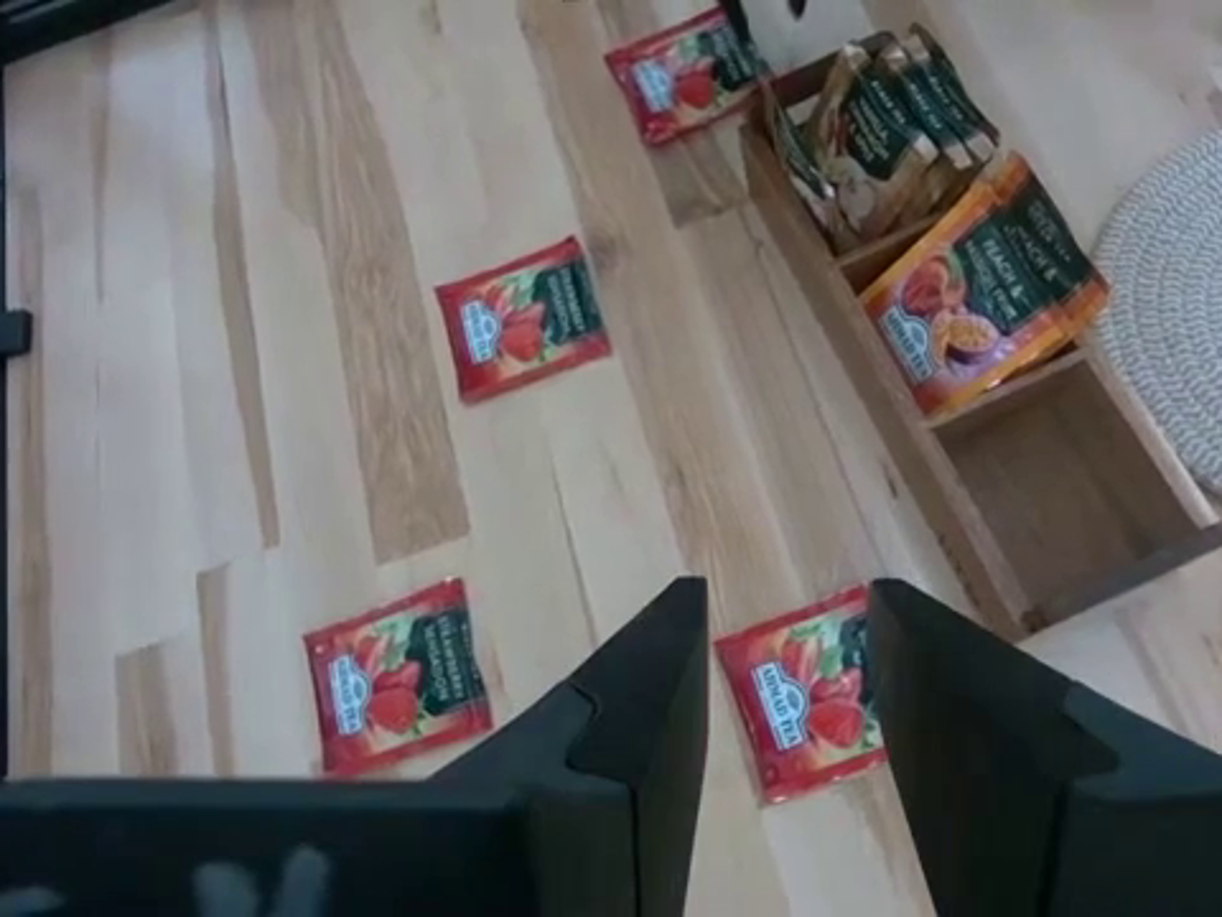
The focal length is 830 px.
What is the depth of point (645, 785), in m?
0.06
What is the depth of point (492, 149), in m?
0.43
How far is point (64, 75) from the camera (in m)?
0.50
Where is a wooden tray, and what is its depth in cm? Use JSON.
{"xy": [1050, 485], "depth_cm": 33.1}
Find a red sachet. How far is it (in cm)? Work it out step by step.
Location: (795, 661)
Edge pixels: (789, 614), (842, 779)
Apparent size = √((842 - 789)² + (779 - 614)²) = 173 px
Actual size ≈ 6.5 cm
Depth = focal length × actual size / apparent size = 830 × 6.5 / 173 = 31.2 cm
